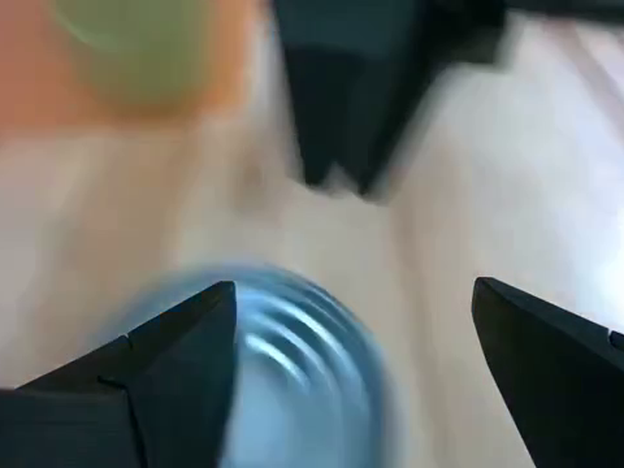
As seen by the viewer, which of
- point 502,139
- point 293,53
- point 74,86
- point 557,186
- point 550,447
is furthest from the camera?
point 502,139

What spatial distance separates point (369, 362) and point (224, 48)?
6.28 inches

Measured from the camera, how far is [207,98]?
22.2 cm

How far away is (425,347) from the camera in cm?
15.7

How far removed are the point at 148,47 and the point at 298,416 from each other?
16.4 cm

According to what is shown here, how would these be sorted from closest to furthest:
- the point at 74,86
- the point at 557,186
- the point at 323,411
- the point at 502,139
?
the point at 323,411 < the point at 74,86 < the point at 557,186 < the point at 502,139

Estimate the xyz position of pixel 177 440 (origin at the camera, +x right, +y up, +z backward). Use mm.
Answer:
(-24, -37, -75)

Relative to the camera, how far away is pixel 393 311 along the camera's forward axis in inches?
6.51

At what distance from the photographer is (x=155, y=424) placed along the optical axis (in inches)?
2.67

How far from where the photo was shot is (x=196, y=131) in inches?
8.67

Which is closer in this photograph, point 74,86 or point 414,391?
point 414,391

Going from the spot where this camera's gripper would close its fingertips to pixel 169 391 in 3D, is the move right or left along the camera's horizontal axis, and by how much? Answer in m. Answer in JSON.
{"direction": "left", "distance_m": 0.038}

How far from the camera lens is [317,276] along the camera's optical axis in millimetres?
172

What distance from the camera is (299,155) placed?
0.370ft

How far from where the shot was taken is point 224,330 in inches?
3.81

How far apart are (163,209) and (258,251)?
0.154ft

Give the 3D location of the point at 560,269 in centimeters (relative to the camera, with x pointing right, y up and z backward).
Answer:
(11.3, -1.6, -18.6)

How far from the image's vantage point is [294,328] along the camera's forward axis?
155 millimetres

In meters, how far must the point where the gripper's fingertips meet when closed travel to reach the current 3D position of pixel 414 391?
0.057

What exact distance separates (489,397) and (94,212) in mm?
173

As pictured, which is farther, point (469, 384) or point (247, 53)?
point (247, 53)

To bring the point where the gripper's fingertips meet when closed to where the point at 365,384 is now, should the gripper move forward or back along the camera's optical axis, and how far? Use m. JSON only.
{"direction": "forward", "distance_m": 0.037}

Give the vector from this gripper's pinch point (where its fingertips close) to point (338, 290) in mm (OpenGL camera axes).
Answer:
(-3, -5, -60)

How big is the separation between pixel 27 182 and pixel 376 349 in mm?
166

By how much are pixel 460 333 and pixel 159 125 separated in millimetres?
176

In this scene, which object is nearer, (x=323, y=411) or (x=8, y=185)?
(x=323, y=411)

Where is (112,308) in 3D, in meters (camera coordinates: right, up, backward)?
(-0.072, -0.027, -0.155)
